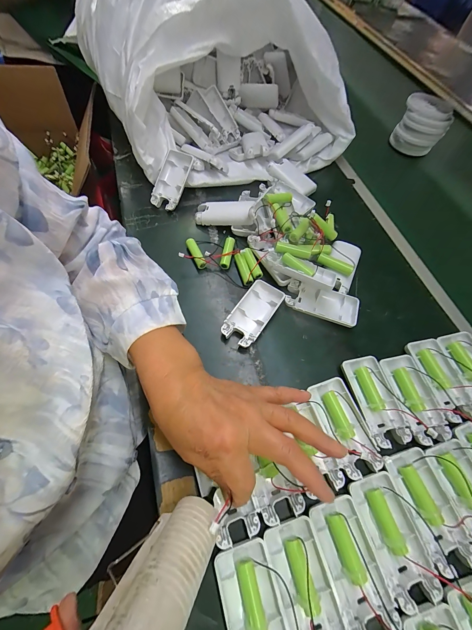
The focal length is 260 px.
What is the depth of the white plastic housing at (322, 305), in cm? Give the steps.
Edge pixels: (286, 295), (357, 320)
Real size ≈ 10.2 cm
Size in the image = √((357 − 286)² + (320 − 295)²) = 75 px
Distance = focal length × real size / size in the image = 260 × 10.2 / 75 = 35.4 cm
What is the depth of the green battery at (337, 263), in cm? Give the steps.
Edge pixels: (317, 257), (352, 272)
Real size ≈ 5.4 cm
Size in the image = √((352 − 317)² + (272 − 257)²) = 38 px
Distance = focal length × real size / size in the image = 260 × 5.4 / 38 = 36.9 cm
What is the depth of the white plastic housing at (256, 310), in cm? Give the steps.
Edge pixels: (266, 282), (227, 339)
Real size ≈ 9.0 cm
Size in the image = √((266 − 227)² + (339 − 282)²) = 69 px
Distance = focal length × real size / size in the image = 260 × 9.0 / 69 = 33.9 cm
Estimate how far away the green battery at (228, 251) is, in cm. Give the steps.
Edge pixels: (231, 237), (223, 269)
Real size ≈ 4.9 cm
Size in the image = √((231 − 223)² + (269 − 237)²) = 33 px
Distance = focal length × real size / size in the image = 260 × 4.9 / 33 = 38.6 cm
